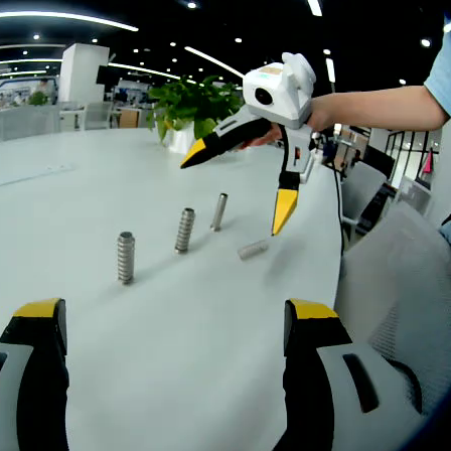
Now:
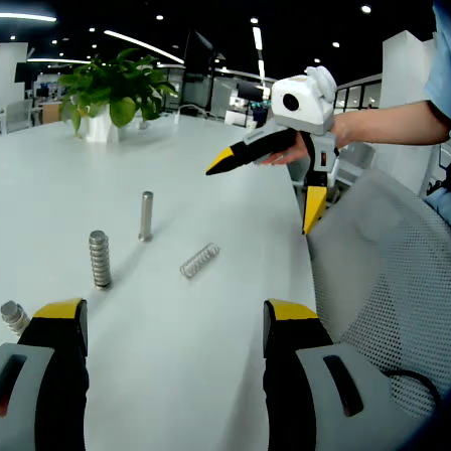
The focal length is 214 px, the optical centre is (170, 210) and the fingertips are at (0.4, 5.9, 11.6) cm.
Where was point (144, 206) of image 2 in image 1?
[219, 204]
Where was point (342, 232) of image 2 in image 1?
[369, 256]
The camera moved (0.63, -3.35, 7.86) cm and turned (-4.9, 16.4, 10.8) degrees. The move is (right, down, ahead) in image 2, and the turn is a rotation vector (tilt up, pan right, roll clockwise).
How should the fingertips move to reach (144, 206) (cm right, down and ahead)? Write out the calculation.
Same point in image 1: (219, 204)
Lens distortion: small
Corrected for the turn = (219, 204) rotated by (4.9, -16.4, -10.8) degrees = (154, 183)
Parallax in y = 183 - 206 = -23 px
Pixels from centre = 183 - 210 = -27 px
Depth = (focal length * move down - pixels from centre * move ahead) / parallax = (214 * (-3.35) - (-27) * 7.86) / (-23) = (-716.9 - (-212.22)) / (-23) = -504.68 / (-23) = 21.9 cm
Right of the camera = (x - centre x) * depth / focal length = (144 - 170) * 21.9 / 214 = -2.7 cm
Down from the camera = (y - centre y) * depth / focal length = (206 - 210) * 21.9 / 214 = -0.4 cm
Offset = (right, down, depth) - fingertips = (-2.7, -0.4, 21.9) - (0.4, 5.9, 11.6) = (-3.1, -6.3, 10.3) cm
Between the fingers? no
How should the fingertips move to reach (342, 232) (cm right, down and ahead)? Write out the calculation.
Same point in image 1: (369, 256)
Lens distortion: too large to triangulate
Depth by eye ~ 22.0 cm
Right of the camera ~ 23.5 cm
Down from the camera ~ 2.9 cm
Offset = (right, down, depth) - fingertips = (23.5, 2.9, 22.0) - (0.4, 5.9, 11.6) = (23.1, -3.0, 10.4) cm
Between the fingers? no
